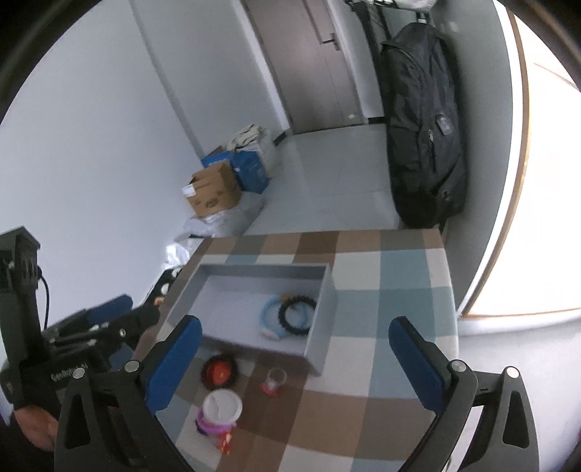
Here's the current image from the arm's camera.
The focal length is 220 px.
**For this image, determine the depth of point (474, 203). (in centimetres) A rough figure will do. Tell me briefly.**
About 32 cm.

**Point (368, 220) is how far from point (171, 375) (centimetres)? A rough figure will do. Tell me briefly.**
101 cm or so.

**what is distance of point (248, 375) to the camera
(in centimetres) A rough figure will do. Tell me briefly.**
The camera is 22 cm from point (248, 375).

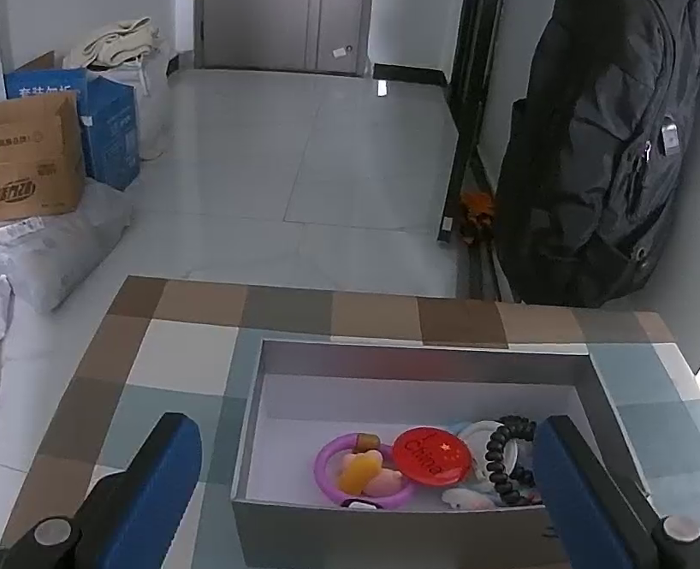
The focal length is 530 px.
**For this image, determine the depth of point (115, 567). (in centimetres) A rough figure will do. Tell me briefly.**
About 7 cm.

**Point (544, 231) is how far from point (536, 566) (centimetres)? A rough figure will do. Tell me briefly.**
42 cm or so.

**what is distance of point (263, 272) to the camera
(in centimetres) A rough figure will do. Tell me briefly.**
The camera is 113 cm from point (263, 272).

